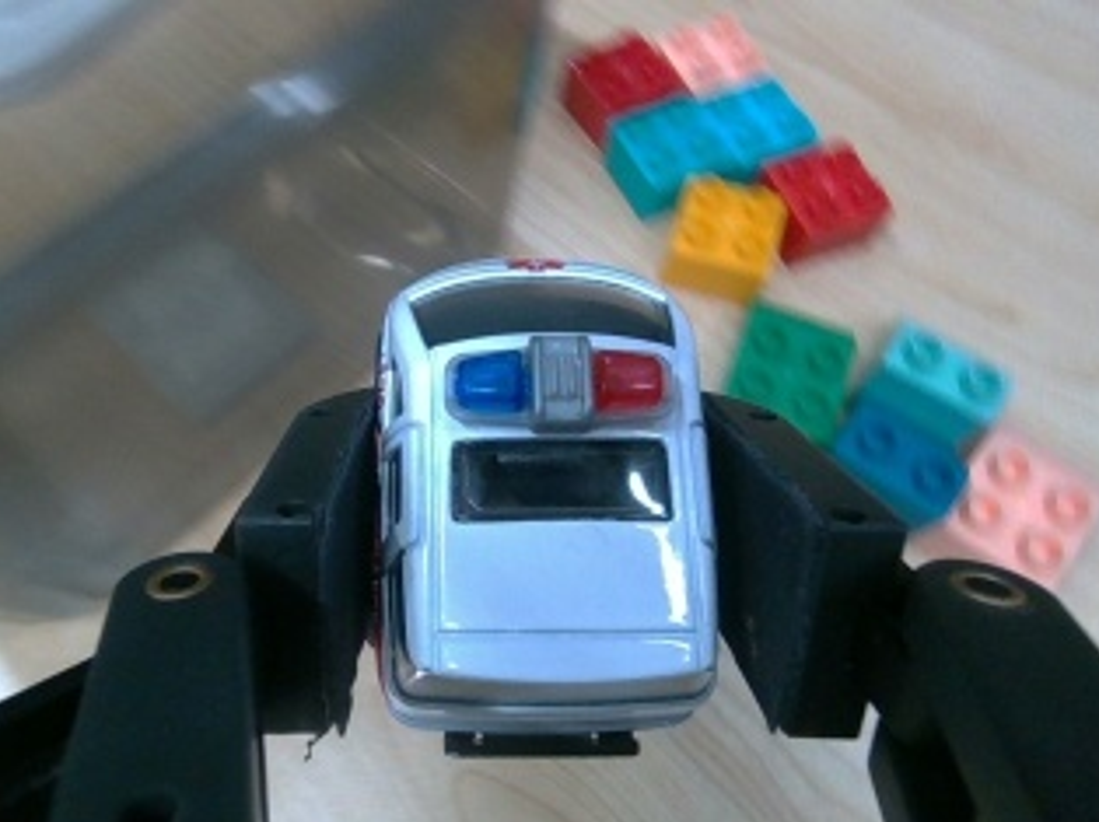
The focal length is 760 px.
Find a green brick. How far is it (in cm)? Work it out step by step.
Location: (796, 355)
Opposite edges: (739, 355), (845, 390)
Apparent span = sqrt((845 - 739)^2 + (390 - 355)^2) = 112 px
Physical span: about 3.1 cm
Distance from the camera = focal length * physical span / apparent span = 760 * 3.1 / 112 = 21.0 cm
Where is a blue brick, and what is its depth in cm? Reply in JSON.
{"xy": [904, 463], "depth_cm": 19.6}
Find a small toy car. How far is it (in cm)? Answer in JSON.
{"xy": [600, 438], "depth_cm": 8.4}
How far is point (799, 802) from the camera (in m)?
0.19
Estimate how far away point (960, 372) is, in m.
0.21
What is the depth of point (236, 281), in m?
0.14
